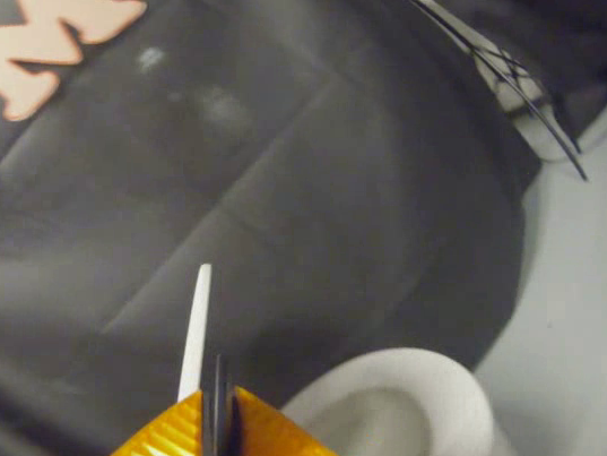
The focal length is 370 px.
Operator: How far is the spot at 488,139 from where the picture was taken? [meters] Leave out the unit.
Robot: 0.827
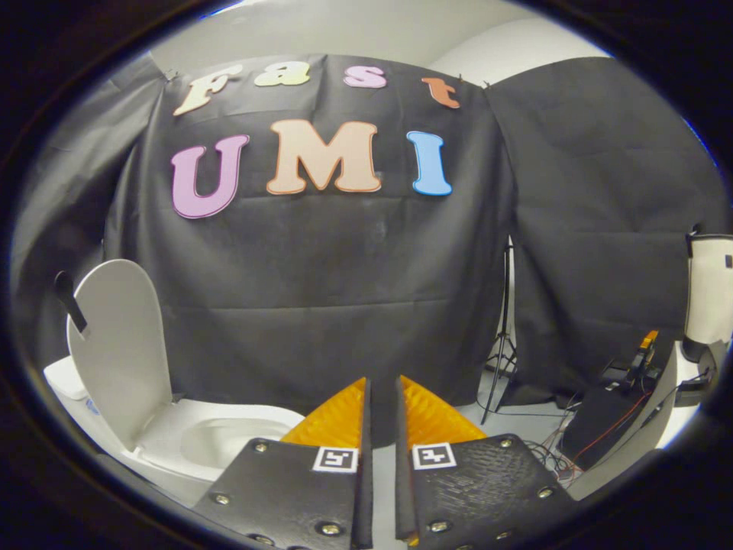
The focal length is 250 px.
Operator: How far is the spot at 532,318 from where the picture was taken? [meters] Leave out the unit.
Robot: 0.860
